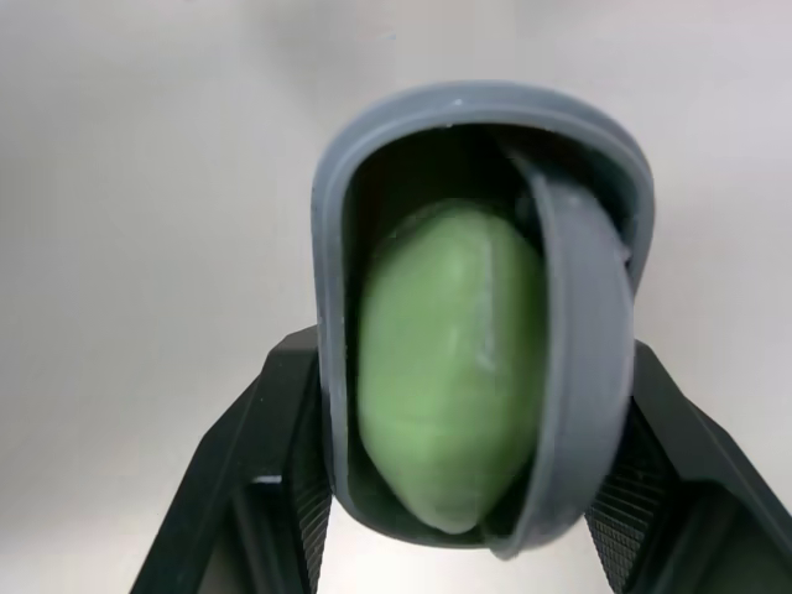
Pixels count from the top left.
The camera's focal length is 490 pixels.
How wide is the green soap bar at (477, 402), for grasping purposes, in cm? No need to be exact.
Maybe 2 cm.
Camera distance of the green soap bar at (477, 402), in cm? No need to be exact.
It's about 6 cm away.
